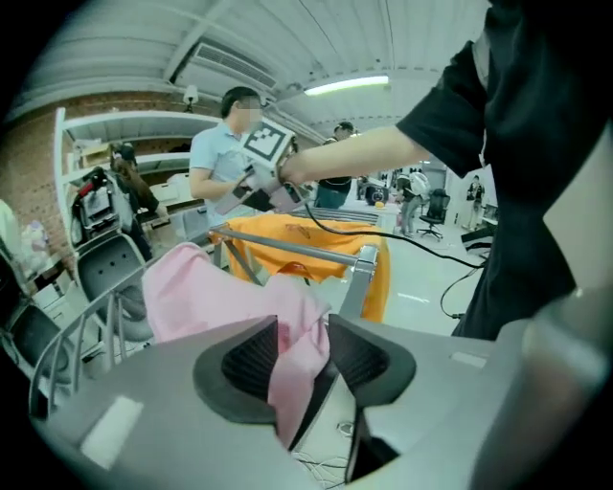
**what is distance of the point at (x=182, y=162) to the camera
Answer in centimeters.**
110.8

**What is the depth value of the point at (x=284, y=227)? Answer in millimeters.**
416

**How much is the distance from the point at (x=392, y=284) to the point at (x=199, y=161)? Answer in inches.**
74.9

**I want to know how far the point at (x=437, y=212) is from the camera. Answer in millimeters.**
2550

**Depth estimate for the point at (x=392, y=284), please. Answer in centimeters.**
143.0

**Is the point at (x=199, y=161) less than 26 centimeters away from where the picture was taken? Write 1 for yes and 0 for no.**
0

